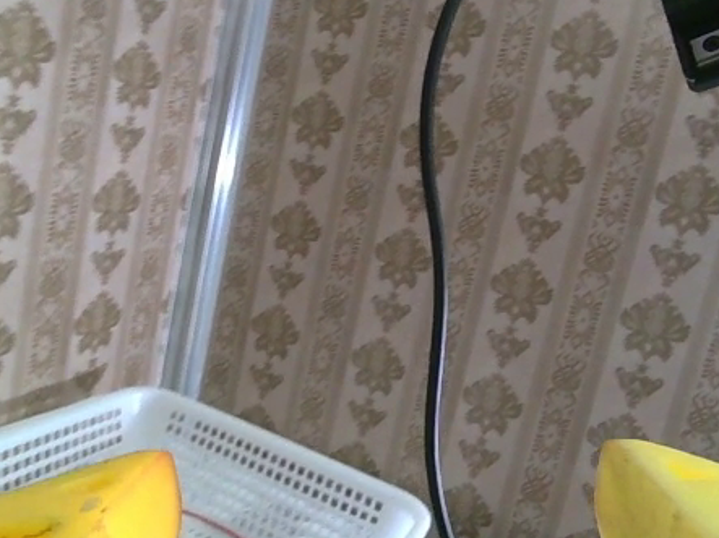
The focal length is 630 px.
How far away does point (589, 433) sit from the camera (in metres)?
0.68

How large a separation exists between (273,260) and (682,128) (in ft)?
1.59

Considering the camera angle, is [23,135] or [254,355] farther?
[254,355]

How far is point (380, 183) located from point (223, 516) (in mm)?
395

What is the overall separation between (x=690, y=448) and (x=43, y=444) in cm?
63.1

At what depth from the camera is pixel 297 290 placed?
791mm

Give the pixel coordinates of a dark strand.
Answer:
(435, 342)

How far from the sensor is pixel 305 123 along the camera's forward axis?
76.4cm

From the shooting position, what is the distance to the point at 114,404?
65.1cm

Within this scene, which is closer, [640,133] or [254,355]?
[640,133]

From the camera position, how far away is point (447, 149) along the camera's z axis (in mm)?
706

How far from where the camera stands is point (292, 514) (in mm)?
623

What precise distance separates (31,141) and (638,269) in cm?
59.6

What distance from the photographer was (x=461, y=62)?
27.16 inches

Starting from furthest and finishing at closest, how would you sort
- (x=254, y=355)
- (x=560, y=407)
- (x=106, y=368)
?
(x=254, y=355) → (x=106, y=368) → (x=560, y=407)

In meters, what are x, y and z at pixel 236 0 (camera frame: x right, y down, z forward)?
(-0.148, -0.322, 0.747)

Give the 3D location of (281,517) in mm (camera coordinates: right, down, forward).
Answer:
(-76, 243, 627)

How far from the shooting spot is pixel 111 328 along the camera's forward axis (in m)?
0.72
